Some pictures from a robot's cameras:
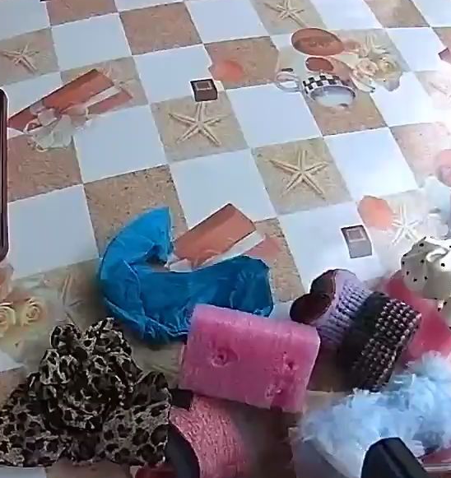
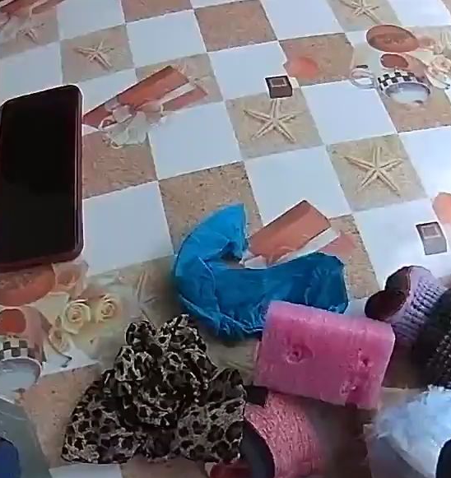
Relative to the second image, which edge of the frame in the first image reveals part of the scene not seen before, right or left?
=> Right.
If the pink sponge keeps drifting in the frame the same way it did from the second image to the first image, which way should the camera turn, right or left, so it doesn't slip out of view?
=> Left.
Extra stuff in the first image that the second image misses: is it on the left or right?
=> Right.
